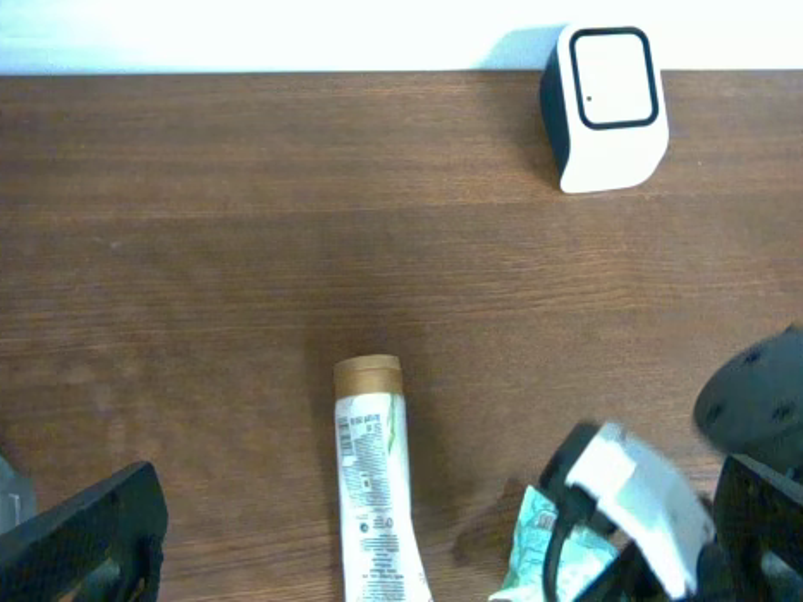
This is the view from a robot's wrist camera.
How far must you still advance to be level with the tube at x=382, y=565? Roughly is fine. 17 cm
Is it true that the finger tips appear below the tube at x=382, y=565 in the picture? nope
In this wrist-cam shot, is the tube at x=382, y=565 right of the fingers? nope
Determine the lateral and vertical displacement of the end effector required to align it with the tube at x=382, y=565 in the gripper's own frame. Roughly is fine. 4 cm to the left, 23 cm down
